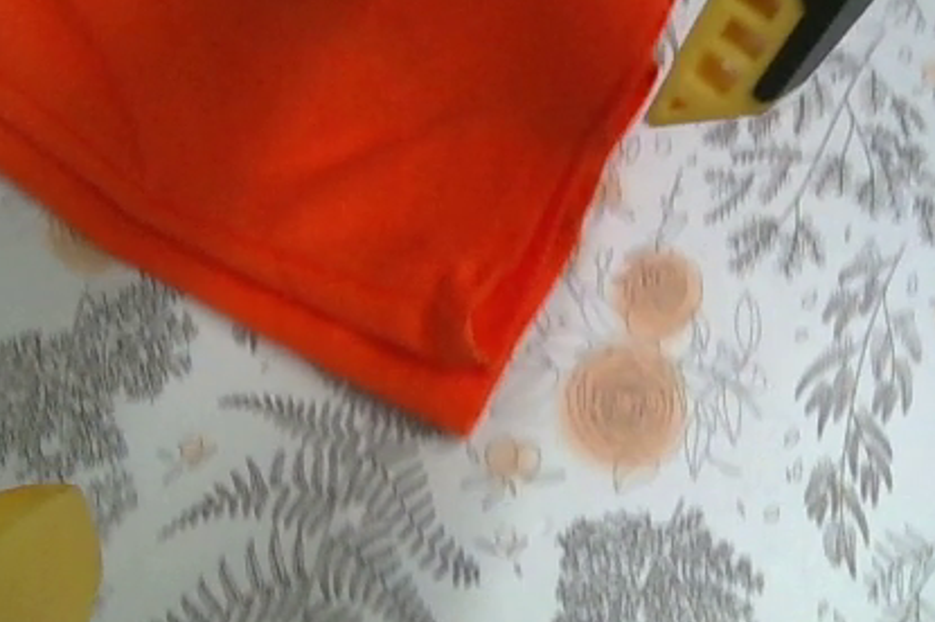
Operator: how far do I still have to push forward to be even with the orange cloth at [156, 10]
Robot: about 26.0 cm
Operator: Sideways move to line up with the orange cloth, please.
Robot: left: 13.8 cm
